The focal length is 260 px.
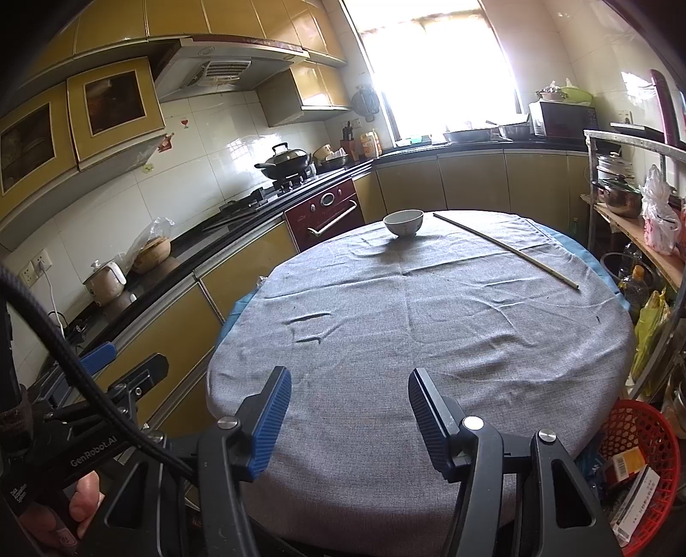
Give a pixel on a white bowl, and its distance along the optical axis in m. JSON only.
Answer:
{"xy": [403, 223], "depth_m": 0.666}

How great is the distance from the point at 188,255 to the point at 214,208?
0.698 meters

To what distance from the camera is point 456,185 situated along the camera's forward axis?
4.698 ft

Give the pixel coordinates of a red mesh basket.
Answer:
(670,457)

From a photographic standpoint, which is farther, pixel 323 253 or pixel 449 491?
pixel 323 253

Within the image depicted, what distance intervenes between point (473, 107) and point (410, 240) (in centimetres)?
181.1

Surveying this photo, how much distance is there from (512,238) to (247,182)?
4.787 feet

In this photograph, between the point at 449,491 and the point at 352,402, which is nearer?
the point at 449,491

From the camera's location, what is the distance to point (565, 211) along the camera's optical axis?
1127mm

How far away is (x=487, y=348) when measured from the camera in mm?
322

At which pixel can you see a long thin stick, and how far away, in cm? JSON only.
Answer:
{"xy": [512, 250], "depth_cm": 49.6}

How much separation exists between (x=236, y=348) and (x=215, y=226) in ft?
2.533

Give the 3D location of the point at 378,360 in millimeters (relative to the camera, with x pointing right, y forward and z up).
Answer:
(46, 374, -83)

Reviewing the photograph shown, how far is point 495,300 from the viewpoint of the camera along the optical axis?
0.395 metres

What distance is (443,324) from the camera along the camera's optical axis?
39.2cm

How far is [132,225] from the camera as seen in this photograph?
856mm

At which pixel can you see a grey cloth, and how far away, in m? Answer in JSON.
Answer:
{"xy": [429, 334], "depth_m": 0.382}

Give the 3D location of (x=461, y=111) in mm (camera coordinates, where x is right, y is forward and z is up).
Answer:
(922, 1565, 1536)

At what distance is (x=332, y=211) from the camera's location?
3.928 ft

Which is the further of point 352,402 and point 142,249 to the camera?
point 142,249

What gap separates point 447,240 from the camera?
63.1cm
